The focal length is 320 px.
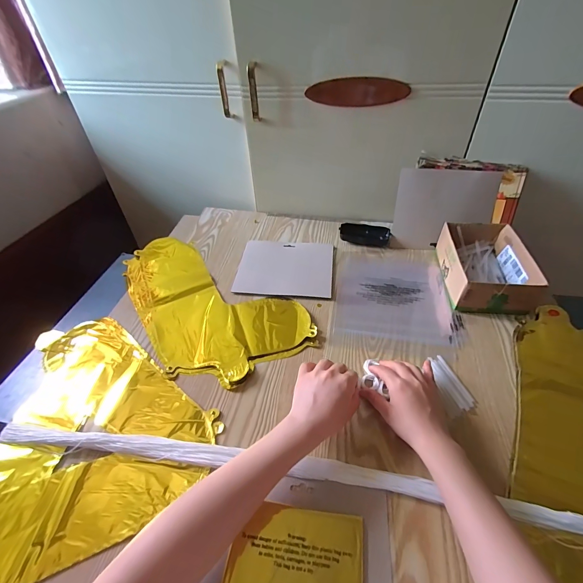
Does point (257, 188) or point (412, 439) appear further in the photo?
point (257, 188)

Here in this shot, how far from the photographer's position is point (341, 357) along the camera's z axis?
508mm

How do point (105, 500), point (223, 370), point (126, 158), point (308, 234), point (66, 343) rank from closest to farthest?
1. point (105, 500)
2. point (223, 370)
3. point (66, 343)
4. point (308, 234)
5. point (126, 158)

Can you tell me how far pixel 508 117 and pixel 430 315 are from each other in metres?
0.412

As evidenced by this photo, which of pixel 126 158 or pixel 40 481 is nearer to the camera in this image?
pixel 40 481

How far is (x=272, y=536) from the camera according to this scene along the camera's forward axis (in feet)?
1.115

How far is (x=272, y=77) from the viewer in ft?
2.082

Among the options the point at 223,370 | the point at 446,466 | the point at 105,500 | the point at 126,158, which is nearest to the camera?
the point at 446,466

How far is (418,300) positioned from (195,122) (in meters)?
1.033

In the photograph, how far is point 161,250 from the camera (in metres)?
0.726

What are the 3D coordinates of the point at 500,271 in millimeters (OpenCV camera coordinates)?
(406, -38, 617)

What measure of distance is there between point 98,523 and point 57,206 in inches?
40.23

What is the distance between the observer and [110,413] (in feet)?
1.486

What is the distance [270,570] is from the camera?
12.62 inches

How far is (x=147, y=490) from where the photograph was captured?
38.3cm

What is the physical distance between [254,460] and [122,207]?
971 mm

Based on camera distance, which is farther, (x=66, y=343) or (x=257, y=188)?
(x=257, y=188)

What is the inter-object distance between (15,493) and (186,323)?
301 millimetres

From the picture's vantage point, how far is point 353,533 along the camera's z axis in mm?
341

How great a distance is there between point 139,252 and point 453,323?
2.164 feet

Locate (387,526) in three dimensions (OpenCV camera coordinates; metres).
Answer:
(0.106, 0.258, 0.350)

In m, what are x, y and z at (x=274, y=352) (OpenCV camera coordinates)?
(-0.028, 0.099, 0.518)

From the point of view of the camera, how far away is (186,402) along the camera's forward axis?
1.509 ft
